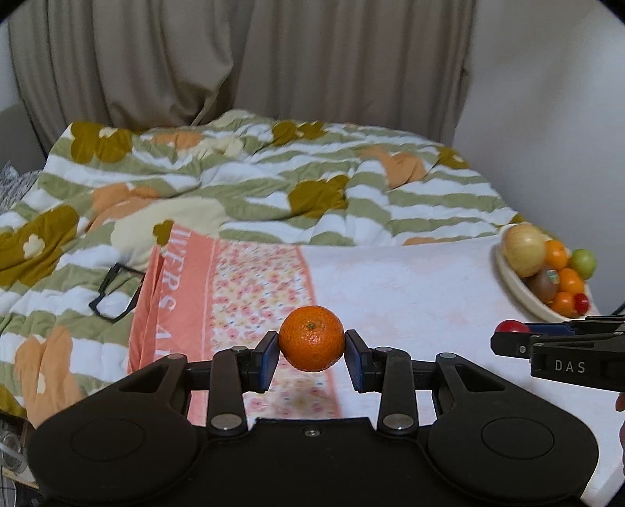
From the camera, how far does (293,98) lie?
1.173 m

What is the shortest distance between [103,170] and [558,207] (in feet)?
4.949

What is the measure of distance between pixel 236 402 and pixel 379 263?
0.302m

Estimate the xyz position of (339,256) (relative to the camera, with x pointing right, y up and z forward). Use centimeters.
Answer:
(3.3, 2.0, 36.8)

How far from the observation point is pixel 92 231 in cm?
57.3

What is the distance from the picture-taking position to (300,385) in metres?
0.242

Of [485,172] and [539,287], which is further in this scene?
[485,172]

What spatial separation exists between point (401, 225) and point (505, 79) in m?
0.889

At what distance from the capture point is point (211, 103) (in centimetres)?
101.3

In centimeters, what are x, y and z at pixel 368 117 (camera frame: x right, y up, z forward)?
(27.6, 77.2, 129.5)

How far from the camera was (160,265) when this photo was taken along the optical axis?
0.299 meters

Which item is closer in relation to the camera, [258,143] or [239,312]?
[239,312]

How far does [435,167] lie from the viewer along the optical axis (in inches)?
37.95

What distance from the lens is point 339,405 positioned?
0.233m

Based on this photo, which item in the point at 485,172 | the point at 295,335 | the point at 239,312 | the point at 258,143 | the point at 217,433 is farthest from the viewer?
the point at 485,172

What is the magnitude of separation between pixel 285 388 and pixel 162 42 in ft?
4.116

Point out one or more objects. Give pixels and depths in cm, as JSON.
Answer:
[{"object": "orange mandarin", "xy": [311, 337], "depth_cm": 13.6}, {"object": "bowl", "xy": [523, 296], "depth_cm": 30.2}, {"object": "pink towel", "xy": [410, 289], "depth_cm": 32.7}, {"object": "rumpled floral quilt", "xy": [241, 172], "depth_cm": 76.7}]

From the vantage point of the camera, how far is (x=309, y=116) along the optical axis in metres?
1.256
